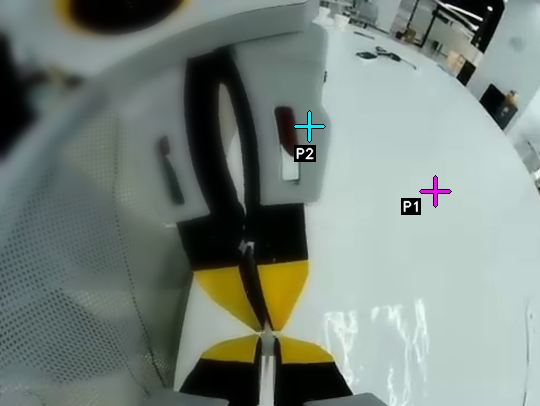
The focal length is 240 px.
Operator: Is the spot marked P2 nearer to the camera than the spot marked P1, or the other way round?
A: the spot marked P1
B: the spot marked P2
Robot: B
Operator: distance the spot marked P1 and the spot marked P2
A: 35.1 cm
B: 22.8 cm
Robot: A
